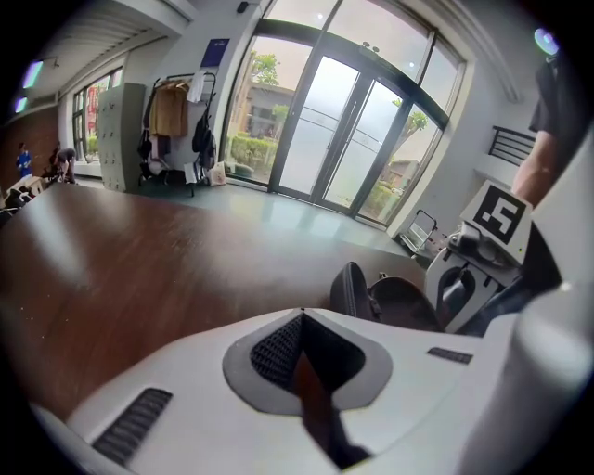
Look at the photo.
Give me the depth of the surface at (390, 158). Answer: I'd say 229.7 cm.
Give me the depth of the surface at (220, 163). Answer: I'd say 215.2 cm.
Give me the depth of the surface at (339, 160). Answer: I'd say 240.8 cm.
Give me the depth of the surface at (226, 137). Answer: I'd say 209.3 cm.
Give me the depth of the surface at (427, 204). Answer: I'd say 244.8 cm.
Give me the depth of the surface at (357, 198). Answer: I'd say 283.8 cm.
